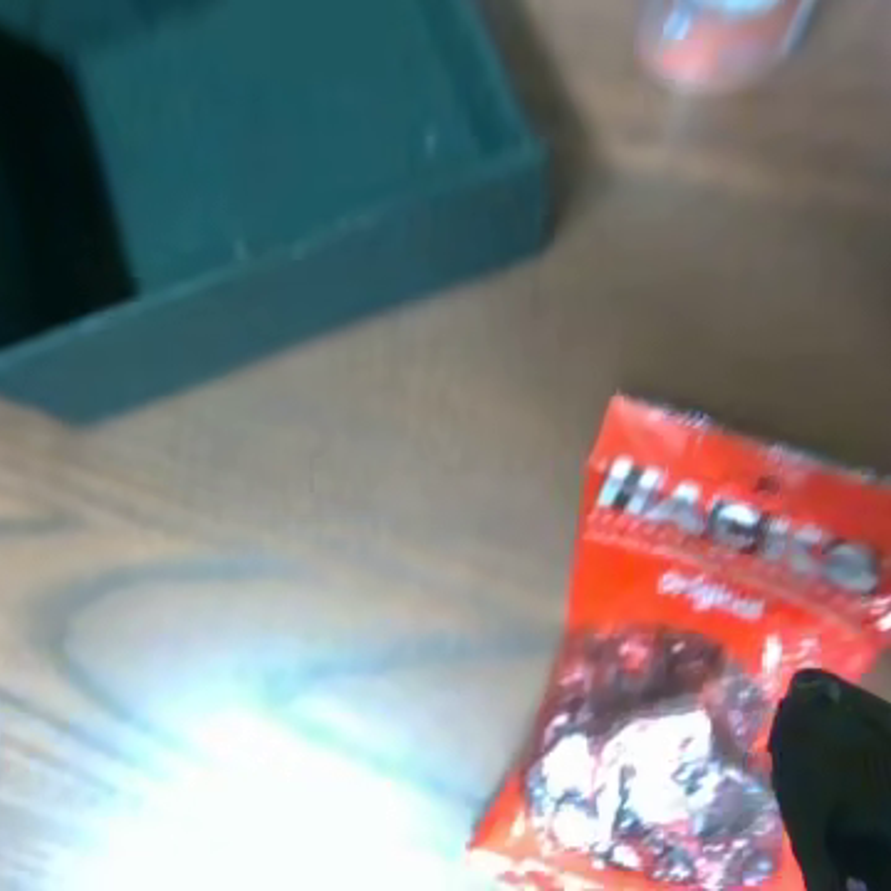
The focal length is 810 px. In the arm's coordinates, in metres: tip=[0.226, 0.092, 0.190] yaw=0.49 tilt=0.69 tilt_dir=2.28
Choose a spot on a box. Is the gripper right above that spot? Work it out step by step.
Box: pixel (233, 169)
Where the gripper would land: (477, 670)
Gap right in the image ≈ -0.101 m
Gap up in the image ≈ 0.207 m
Image right, in the arm's axes = (cos(yaw), sin(yaw)) = (cos(0.49), sin(0.49)) = (0.882, 0.471)
Image up, in the arm's axes = (-sin(yaw), cos(yaw)) = (-0.471, 0.882)
Move = gap right · image right + gap up · image up = -0.101 · (0.882, 0.471) + 0.207 · (-0.471, 0.882) = (-0.187, 0.135) m
New position = tip + move = (0.226, 0.092) + (-0.187, 0.135) = (0.039, 0.227) m
Distance to move = √((-0.187)² + 0.135²) = 0.231 m
Lined up (within 0.02 m)? 0.231 ≥ 0.02, so no
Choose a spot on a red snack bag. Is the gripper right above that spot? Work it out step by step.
Red snack bag: pixel (763, 558)
Where the gripper would land: (477, 670)
Gap right in the image ≈ 0.092 m
Gap up in the image ≈ 0.037 m
Image right, in the arm's axes = (cos(yaw), sin(yaw)) = (cos(0.49), sin(0.49)) = (0.882, 0.471)
Image up, in the arm's axes = (-sin(yaw), cos(yaw)) = (-0.471, 0.882)
Move = gap right · image right + gap up · image up = 0.092 · (0.882, 0.471) + 0.037 · (-0.471, 0.882) = (0.064, 0.076) m
New position = tip + move = (0.226, 0.092) + (0.064, 0.076) = (0.290, 0.168) m
Distance to move = √(0.064² + 0.076²) = 0.099 m
Lined up (within 0.02 m)? 0.099 ≥ 0.02, so no
